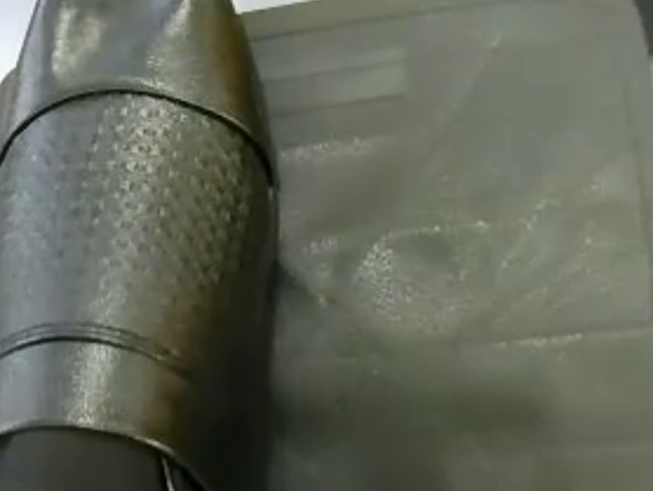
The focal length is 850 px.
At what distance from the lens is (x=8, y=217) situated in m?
0.21

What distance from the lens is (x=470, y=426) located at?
24.3 centimetres

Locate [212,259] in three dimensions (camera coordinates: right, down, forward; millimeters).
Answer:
(-27, 3, 206)

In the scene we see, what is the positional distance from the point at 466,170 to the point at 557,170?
0.089 feet

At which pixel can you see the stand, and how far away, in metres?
[466, 334], 0.246 metres

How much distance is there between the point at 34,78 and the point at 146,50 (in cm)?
3.6

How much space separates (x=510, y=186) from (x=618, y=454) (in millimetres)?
84

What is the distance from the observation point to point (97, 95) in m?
0.22

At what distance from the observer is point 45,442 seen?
0.542 feet

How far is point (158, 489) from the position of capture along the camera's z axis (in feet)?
0.55

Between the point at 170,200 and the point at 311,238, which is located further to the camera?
the point at 311,238

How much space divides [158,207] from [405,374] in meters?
0.09

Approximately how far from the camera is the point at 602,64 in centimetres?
24.7

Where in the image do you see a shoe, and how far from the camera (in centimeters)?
[116,290], 18.9 centimeters

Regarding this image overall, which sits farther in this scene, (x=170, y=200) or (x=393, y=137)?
(x=393, y=137)

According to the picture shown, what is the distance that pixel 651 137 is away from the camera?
0.795 ft

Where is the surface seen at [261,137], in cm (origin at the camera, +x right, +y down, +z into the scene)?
(-1.8, -3.1, 24.1)

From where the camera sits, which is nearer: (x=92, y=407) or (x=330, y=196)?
(x=92, y=407)

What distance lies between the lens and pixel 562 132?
9.71 inches
